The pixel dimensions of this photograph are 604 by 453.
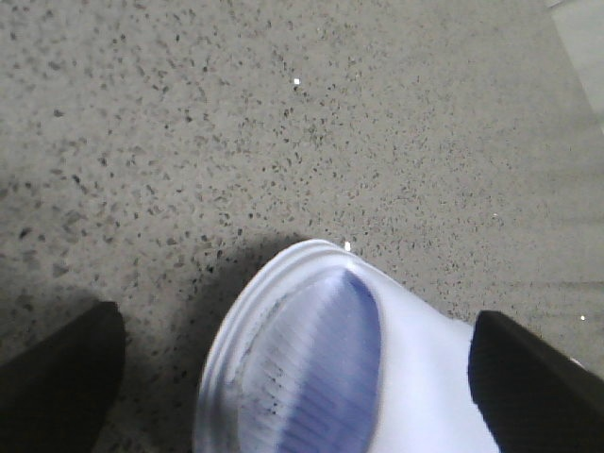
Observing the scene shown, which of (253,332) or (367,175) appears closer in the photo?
(253,332)

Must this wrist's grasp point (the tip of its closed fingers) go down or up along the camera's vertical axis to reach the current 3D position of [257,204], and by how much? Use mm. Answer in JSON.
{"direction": "up", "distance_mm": 34}

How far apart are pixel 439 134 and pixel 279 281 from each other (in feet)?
0.611

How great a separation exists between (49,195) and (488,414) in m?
0.122

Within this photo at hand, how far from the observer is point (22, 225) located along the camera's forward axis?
11.9 centimetres

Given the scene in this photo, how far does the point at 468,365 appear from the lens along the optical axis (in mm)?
120

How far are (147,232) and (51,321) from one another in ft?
0.116

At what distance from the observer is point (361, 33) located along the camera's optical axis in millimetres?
243

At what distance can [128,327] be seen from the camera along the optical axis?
5.28 inches

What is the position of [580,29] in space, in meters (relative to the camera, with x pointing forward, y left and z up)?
(0.516, -0.306, 0.196)

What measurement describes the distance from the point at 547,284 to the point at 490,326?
0.319 metres

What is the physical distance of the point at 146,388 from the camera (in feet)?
0.444

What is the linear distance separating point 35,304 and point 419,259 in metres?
0.186

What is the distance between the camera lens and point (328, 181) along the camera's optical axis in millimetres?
207

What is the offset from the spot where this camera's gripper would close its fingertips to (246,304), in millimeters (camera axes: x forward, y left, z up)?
(16, 15, 6)

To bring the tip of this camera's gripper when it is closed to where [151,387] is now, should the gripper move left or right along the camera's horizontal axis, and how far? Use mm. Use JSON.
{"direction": "left", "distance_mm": 43}

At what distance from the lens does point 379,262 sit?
0.738 ft

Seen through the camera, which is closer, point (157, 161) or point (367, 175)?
point (157, 161)

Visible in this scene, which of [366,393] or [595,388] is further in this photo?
[366,393]

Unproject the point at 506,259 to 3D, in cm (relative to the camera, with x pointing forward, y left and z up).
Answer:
(33.2, -14.4, -3.6)

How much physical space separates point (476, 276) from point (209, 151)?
20.3cm

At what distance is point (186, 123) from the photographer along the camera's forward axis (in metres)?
0.158

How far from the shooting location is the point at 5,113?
120 millimetres

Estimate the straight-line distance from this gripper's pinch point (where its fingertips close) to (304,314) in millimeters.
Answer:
42

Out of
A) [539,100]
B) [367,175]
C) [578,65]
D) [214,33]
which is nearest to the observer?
[214,33]

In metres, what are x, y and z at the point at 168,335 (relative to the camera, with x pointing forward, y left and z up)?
(0.142, 0.041, -0.039)

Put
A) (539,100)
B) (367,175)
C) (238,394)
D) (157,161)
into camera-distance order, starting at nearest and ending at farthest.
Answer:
(238,394), (157,161), (367,175), (539,100)
